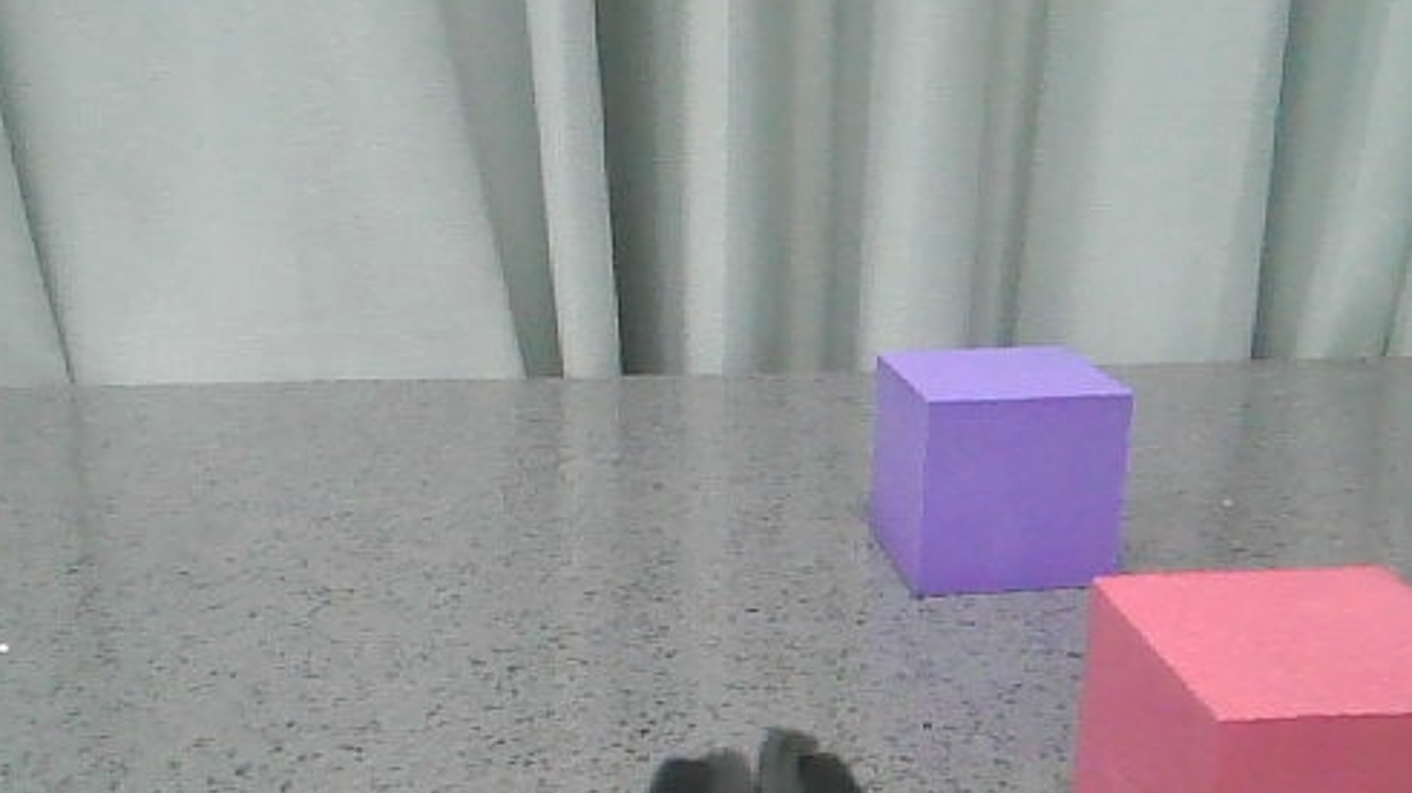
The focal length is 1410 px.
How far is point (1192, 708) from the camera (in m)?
0.23
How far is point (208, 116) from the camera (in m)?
0.59
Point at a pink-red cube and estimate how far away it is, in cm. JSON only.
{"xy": [1304, 788], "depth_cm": 23.2}
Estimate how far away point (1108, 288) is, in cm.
68.1
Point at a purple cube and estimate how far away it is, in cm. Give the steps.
Position in the image: (1002, 466)
Endpoints: (872, 472), (1125, 472)
Size in pixels = 1125 − 872 = 253 px
Real size ≈ 7.9 cm
Distance = focal length × real size / size in pixels = 1410 × 7.9 / 253 = 44.0 cm
